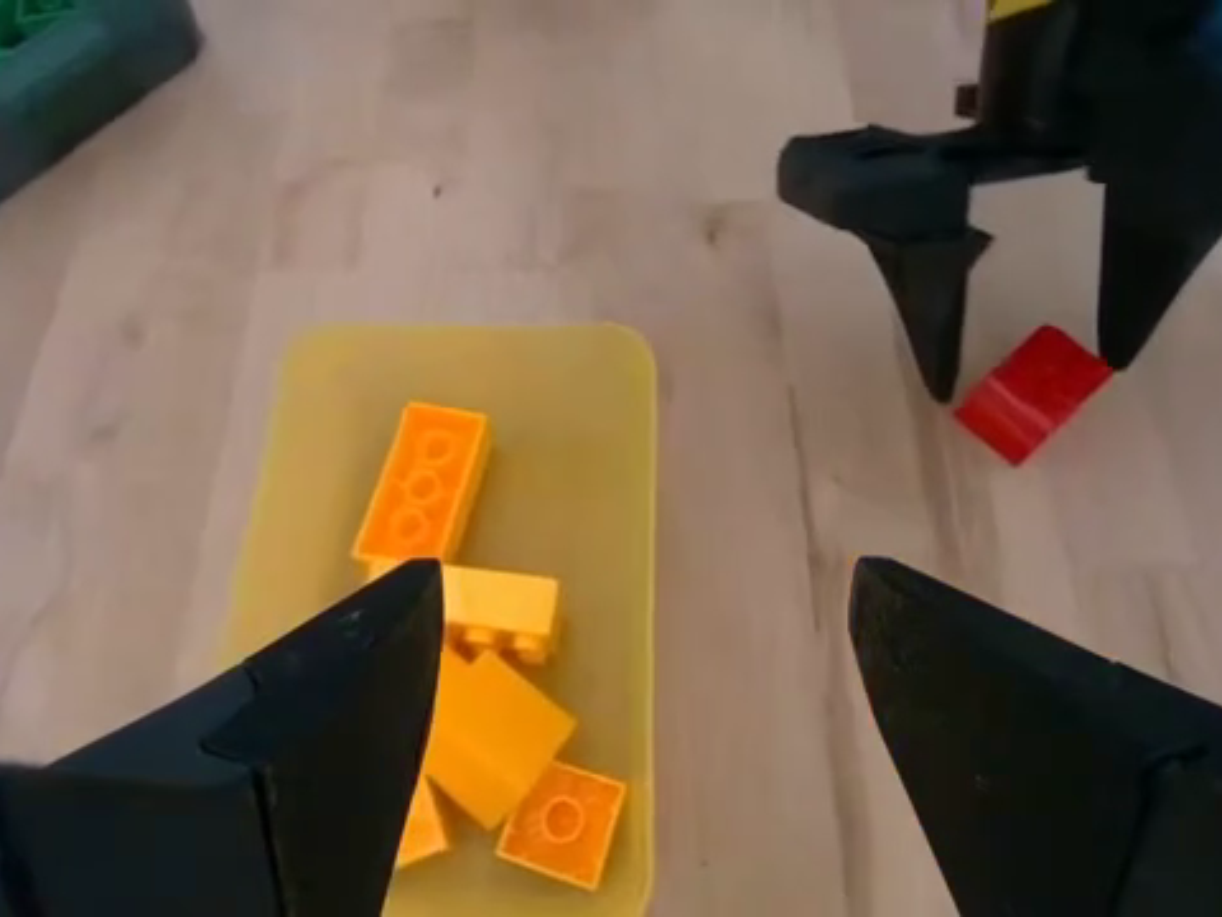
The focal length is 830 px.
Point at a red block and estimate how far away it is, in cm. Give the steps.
Pixel: (1052, 373)
Edges: (985, 438), (1079, 345)
Apparent size = √((1079 − 985)² + (438 − 345)²) = 132 px
Physical size ≈ 4.8 cm
Distance from the camera = focal length × physical size / apparent size = 830 × 4.8 / 132 = 30.2 cm
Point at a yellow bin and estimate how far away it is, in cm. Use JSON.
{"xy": [558, 380], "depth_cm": 29.5}
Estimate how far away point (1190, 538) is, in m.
0.293
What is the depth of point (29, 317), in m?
0.369
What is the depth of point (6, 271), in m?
0.380
